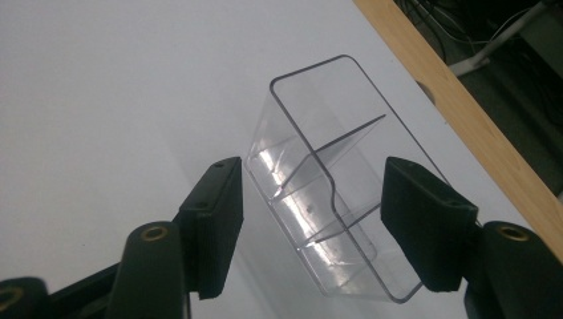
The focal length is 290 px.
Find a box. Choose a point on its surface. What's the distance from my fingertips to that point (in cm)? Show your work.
Where the fingertips would meet: pixel (303, 176), depth ≈ 11.2 cm
Box: pixel (319, 133), depth ≈ 21.9 cm
Ahead = object depth - fingertip depth = 21.9 - 11.2 = 10.7 cm
Right of the fingertips ≈ 2.0 cm
Down from the fingertips ≈ -2.6 cm
Straight-line distance = sqrt(ahead^2 + right^2 + down^2) = sqrt(10.7^2 + 2.0^2 + (-2.6)^2) = 11.2 cm
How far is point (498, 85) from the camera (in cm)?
155.7
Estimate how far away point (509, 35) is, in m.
1.294
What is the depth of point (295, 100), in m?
0.182
